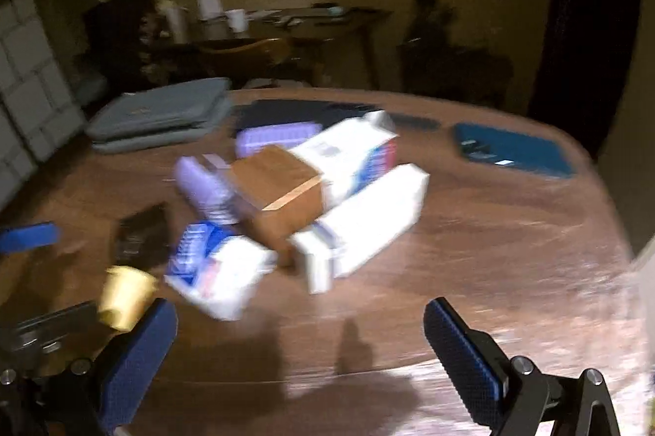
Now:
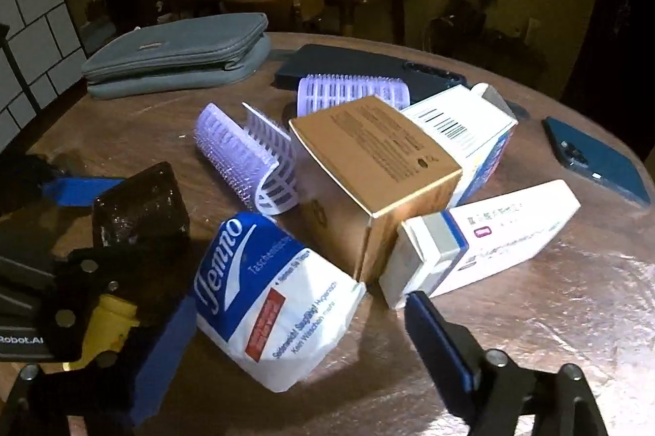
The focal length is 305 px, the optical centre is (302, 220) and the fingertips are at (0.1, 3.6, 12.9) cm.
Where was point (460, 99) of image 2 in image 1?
[346, 129]
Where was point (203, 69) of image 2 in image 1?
[178, 129]
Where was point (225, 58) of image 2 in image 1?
[194, 120]
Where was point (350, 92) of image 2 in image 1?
[272, 137]
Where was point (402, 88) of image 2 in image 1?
[310, 128]
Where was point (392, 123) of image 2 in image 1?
[279, 158]
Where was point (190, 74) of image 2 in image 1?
[169, 133]
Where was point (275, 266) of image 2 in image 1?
[214, 245]
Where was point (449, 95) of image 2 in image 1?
[339, 127]
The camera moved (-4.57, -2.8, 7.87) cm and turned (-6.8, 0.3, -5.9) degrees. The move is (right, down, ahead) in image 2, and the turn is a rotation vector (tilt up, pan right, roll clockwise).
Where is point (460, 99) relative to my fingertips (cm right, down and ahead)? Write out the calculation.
Same point in image 1: (346, 129)
Lens distortion: too large to triangulate
Estimated depth ≈ 14.4 cm
Right of the camera ≈ 8.8 cm
Down from the camera ≈ -6.8 cm
From the fingertips = (right, down, depth) - fingertips = (8.8, -6.8, 14.4) - (0.1, 3.6, 12.9) = (8.7, -10.4, 1.5) cm
Is that point where the fingertips would close? no
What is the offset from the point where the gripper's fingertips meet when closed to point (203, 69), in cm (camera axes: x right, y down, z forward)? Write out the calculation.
Same point in image 1: (178, 129)
Lens distortion: too large to triangulate
Estimated depth ≈ 23.5 cm
Right of the camera ≈ -8.7 cm
Down from the camera ≈ -13.4 cm
From the fingertips = (right, down, depth) - fingertips = (-8.7, -13.4, 23.5) - (0.1, 3.6, 12.9) = (-8.8, -17.0, 10.6) cm
Is that point where the fingertips would close? no
